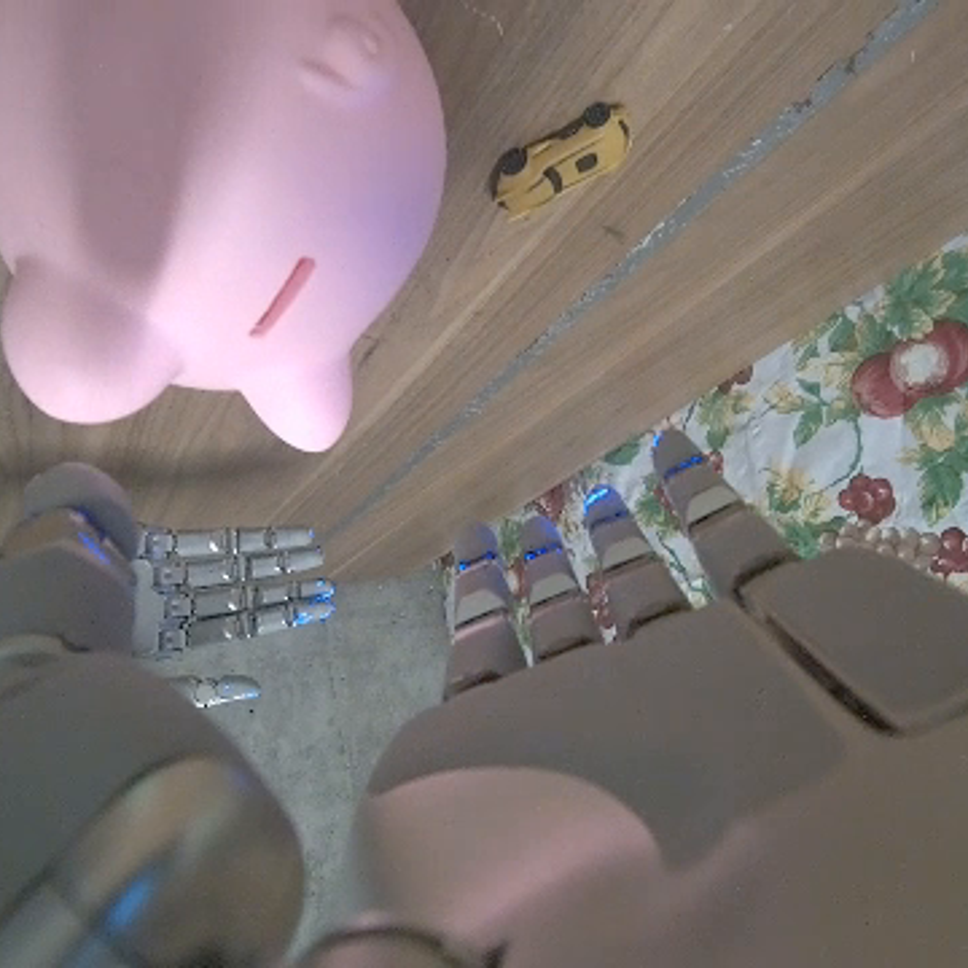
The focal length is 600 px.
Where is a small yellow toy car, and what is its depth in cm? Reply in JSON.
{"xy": [560, 154], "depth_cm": 28.4}
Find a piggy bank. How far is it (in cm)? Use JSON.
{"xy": [213, 203], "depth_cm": 14.6}
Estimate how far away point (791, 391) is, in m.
0.586
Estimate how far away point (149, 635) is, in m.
0.399
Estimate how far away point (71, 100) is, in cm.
13.7
